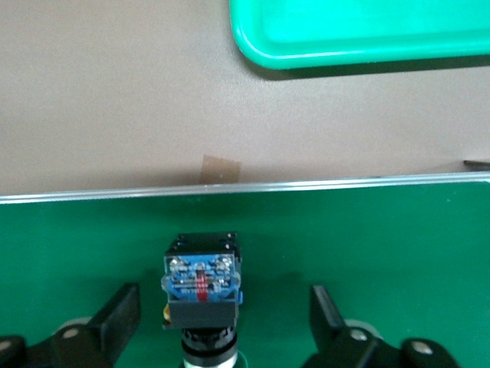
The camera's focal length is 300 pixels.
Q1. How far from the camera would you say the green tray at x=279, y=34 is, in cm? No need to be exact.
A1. About 21 cm.

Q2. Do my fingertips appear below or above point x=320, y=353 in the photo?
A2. Above.

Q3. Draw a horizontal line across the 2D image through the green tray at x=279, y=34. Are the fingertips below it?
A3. Yes.

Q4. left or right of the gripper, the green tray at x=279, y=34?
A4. Right.

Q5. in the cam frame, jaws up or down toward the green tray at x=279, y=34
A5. Up.

